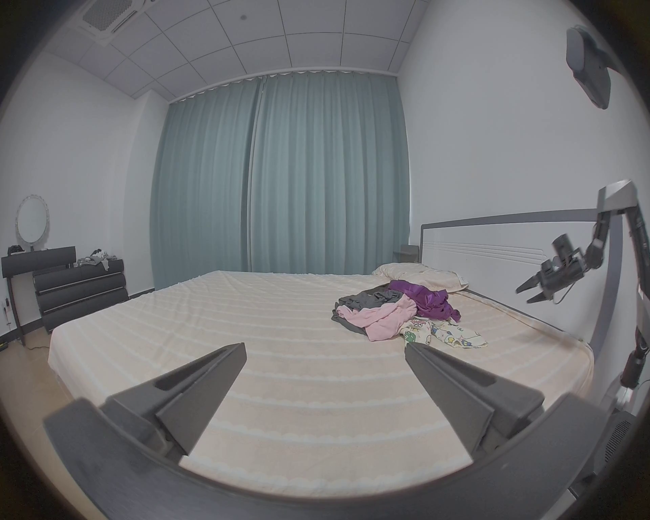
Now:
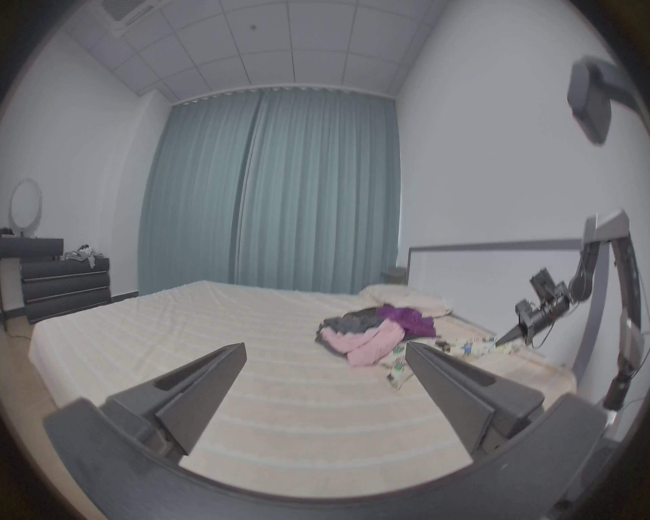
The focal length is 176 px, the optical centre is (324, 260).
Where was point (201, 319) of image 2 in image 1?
[218, 306]
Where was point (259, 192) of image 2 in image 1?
[265, 179]
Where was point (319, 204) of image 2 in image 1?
[327, 186]
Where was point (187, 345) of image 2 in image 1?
[205, 331]
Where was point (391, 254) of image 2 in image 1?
[403, 232]
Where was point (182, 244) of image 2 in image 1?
[194, 238]
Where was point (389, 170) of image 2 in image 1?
[396, 147]
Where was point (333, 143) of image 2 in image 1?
[336, 124]
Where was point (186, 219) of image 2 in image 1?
[195, 213]
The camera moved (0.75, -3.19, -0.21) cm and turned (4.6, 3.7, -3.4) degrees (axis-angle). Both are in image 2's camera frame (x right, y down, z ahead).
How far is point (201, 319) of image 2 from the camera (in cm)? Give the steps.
In image 1: (218, 306)
Lens distortion: too large to triangulate
Depth by eye ≈ 69.1 cm
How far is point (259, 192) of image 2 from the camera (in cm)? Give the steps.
In image 1: (265, 179)
Lens distortion: too large to triangulate
Depth by eye ≈ 176.2 cm
